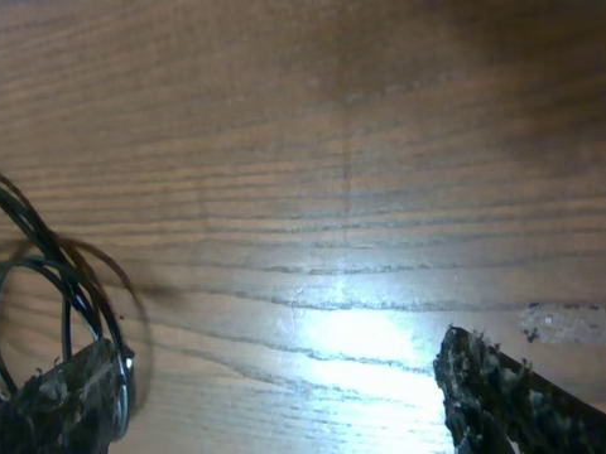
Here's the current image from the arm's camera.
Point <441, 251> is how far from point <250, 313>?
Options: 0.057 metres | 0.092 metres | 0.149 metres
0.092 metres
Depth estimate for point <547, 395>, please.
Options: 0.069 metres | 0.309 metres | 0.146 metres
0.069 metres
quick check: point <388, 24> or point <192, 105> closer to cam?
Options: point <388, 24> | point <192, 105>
point <388, 24>
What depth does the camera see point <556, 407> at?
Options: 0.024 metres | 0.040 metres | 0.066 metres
0.066 metres
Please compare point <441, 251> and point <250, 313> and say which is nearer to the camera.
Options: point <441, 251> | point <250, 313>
point <441, 251>
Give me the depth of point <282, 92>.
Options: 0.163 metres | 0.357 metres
0.163 metres
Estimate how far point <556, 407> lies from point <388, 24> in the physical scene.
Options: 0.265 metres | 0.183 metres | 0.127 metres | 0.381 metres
0.127 metres
